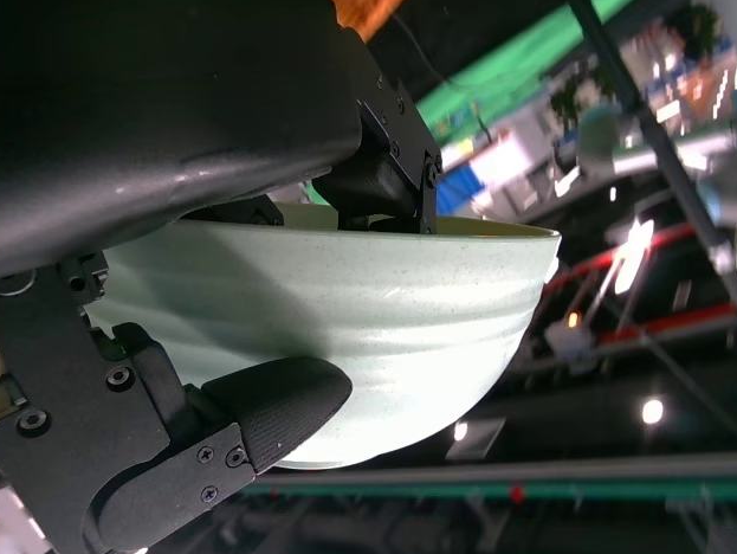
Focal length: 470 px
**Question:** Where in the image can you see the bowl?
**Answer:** (376, 328)

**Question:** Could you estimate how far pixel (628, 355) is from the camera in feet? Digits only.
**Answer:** 13.7

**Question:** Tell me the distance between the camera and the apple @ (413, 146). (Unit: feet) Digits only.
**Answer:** no apple in view

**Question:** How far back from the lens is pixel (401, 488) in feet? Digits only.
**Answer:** 15.1

